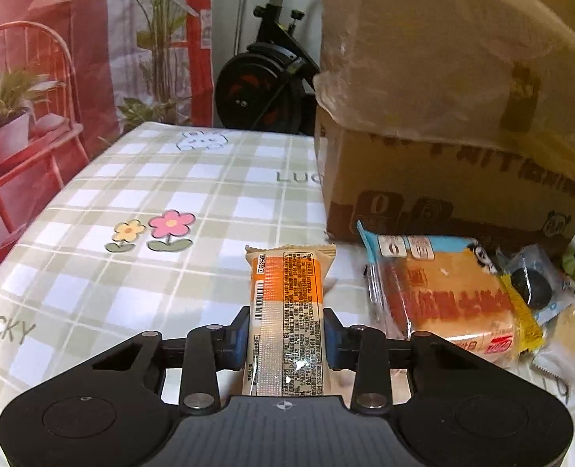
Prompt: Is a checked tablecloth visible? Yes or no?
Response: yes

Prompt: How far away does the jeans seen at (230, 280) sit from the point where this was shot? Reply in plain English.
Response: The camera can't see the jeans from here.

